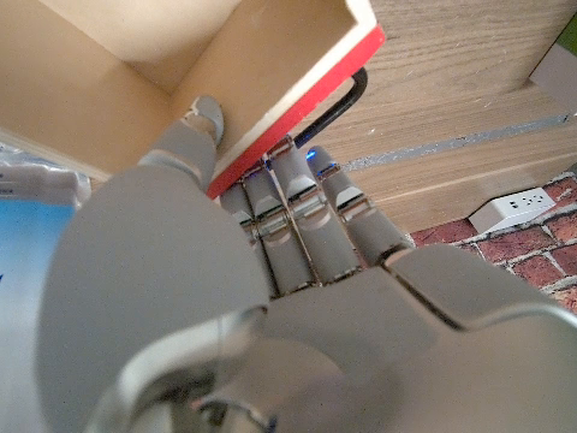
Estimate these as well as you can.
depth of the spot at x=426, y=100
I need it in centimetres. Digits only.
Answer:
28.7
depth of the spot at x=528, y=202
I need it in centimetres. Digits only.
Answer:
61.5
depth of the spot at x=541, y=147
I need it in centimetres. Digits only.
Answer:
47.8
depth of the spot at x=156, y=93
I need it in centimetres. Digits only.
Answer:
16.6
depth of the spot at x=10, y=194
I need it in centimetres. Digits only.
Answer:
13.5
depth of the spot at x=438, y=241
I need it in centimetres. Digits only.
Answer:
62.6
